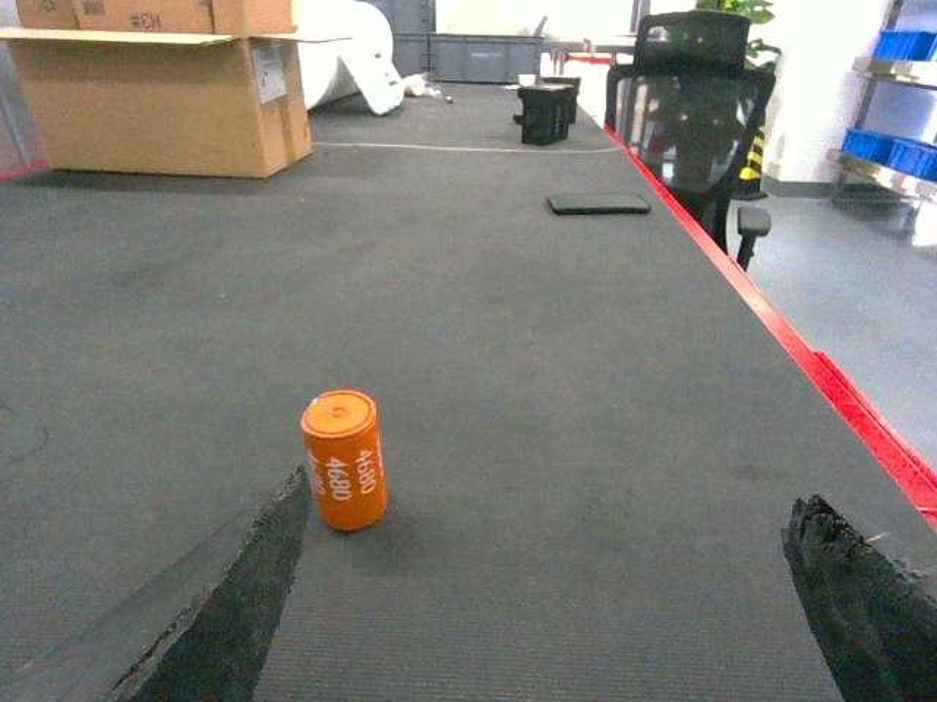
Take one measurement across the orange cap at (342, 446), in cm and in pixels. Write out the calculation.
Real size ≈ 9.0 cm
Endpoints: (335, 391), (355, 530)
Size in the image = √((355 - 335)² + (530 - 391)²) = 140 px
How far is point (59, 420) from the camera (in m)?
0.470
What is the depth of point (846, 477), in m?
0.432
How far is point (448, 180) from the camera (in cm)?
116.1
